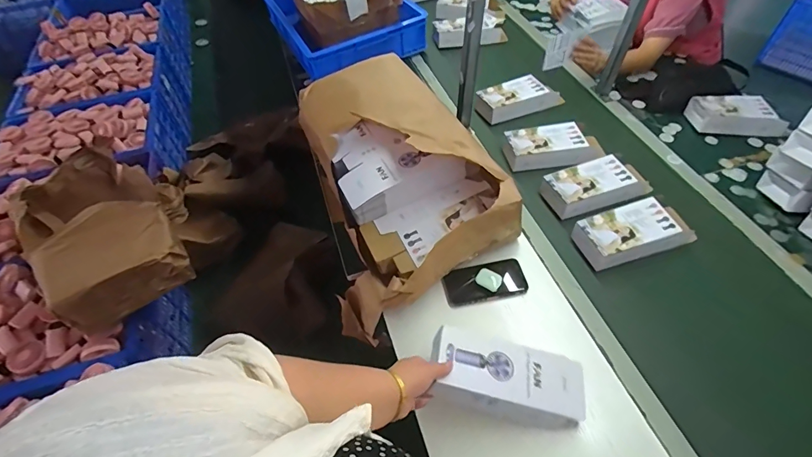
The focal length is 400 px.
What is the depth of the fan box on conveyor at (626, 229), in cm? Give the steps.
Endpoints: (578, 249), (679, 216)
Real span ≈ 22.4 cm
Span in pixels = √((679 - 578)² + (249 - 216)²) = 106 px
Depth = focal length × real span / span in pixels = 400 × 22.4 / 106 = 84.5 cm
